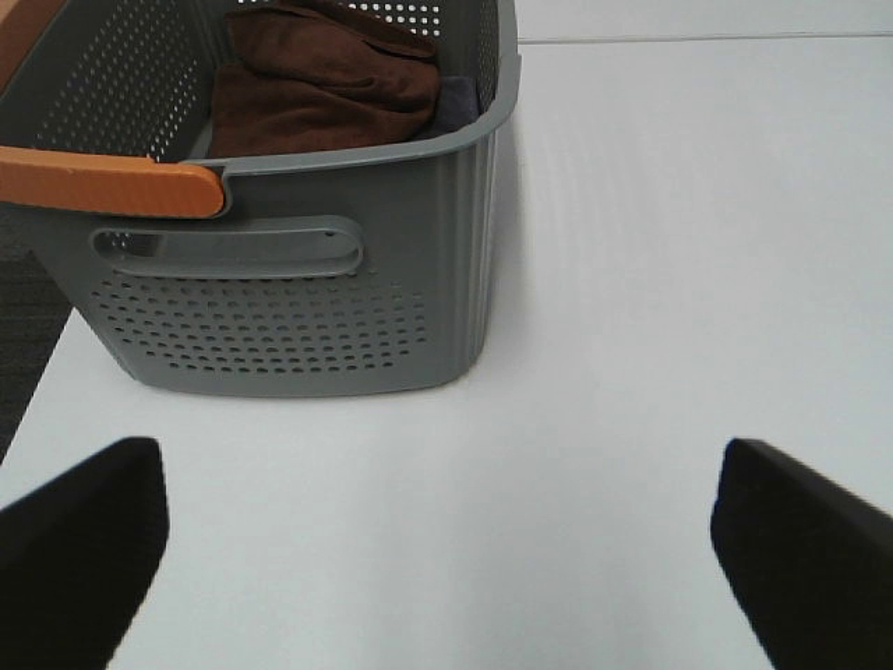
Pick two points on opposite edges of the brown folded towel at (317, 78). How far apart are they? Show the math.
Real span ≈ 17.4 cm
Endpoints: (216, 78), (441, 78)
Span in pixels = 441 − 216 = 225 px
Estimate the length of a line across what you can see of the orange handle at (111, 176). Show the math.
Real span ≈ 2.2 cm
Endpoints: (109, 213), (113, 157)
Span in pixels = √((113 − 109)² + (213 − 157)²) = 56 px
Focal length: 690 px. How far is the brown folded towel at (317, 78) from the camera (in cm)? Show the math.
Distance = focal length × real span ÷ span in pixels = 690 × 17.4 ÷ 225 = 53.4 cm
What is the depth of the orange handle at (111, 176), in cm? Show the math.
Distance = focal length × real span ÷ span in pixels = 690 × 2.2 ÷ 56 = 27.1 cm
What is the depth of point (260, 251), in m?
0.30
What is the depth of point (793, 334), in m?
0.41
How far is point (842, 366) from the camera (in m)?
0.40
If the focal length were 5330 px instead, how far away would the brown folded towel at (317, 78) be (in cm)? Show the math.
Distance = focal length × real span ÷ span in pixels = 5330 × 17.4 ÷ 225 = 412.2 cm
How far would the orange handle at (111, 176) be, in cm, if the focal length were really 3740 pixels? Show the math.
Distance = focal length × real span ÷ span in pixels = 3740 × 2.2 ÷ 56 = 146.9 cm
